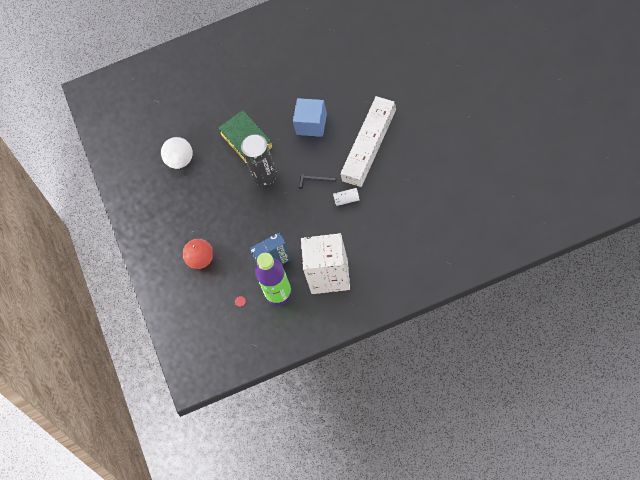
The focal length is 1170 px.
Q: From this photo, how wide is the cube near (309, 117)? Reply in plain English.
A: roughly 0.07 m
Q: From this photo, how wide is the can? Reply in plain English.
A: roughly 0.05 m
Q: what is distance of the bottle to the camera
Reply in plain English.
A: About 2.25 m from the camera.
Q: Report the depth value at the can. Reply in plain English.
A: Roughly 2.37 m from the viewpoint.
